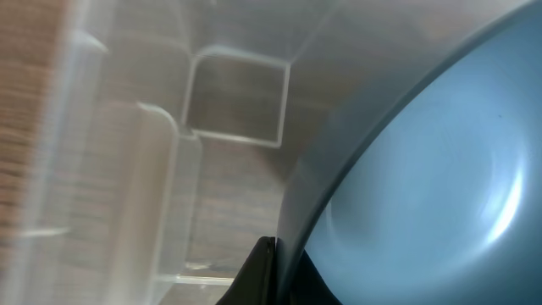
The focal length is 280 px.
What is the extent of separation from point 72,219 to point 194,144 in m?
0.095

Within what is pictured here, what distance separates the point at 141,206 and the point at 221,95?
101 millimetres

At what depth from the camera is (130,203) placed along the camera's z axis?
0.637 feet

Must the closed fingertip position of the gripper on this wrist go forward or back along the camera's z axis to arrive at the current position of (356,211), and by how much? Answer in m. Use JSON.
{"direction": "forward", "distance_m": 0.031}

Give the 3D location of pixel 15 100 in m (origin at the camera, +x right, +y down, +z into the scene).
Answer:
(-0.175, -0.036, 0.185)

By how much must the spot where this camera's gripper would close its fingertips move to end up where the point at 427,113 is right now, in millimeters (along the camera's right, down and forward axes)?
(67, -50, 22)

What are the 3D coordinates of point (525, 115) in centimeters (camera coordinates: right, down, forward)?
(11.3, -1.7, 12.2)

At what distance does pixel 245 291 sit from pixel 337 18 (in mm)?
248

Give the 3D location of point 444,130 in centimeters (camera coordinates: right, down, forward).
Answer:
(7.6, -1.0, 12.1)

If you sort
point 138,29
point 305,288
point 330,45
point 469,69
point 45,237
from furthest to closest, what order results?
point 330,45 > point 138,29 > point 45,237 > point 469,69 > point 305,288

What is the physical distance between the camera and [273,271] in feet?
0.253

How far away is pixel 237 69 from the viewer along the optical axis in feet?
0.723

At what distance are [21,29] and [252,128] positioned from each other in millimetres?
175

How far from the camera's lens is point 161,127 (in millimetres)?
204

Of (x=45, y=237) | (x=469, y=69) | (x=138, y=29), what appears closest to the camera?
(x=469, y=69)

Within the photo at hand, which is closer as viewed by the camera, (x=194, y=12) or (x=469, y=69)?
(x=469, y=69)

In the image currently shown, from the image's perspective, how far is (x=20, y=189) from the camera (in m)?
0.180

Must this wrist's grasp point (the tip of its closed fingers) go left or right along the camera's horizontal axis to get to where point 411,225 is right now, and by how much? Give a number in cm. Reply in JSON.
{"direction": "right", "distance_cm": 6.9}

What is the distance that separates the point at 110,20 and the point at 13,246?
168mm

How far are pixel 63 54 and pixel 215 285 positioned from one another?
198mm

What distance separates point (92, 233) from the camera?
0.613 ft

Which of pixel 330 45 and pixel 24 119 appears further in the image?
pixel 330 45

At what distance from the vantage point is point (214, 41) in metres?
0.219

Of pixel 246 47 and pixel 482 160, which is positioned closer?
pixel 482 160

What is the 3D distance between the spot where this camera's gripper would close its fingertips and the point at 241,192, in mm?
117

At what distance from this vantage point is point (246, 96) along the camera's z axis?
0.220 meters

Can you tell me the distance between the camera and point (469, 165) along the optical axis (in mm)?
129
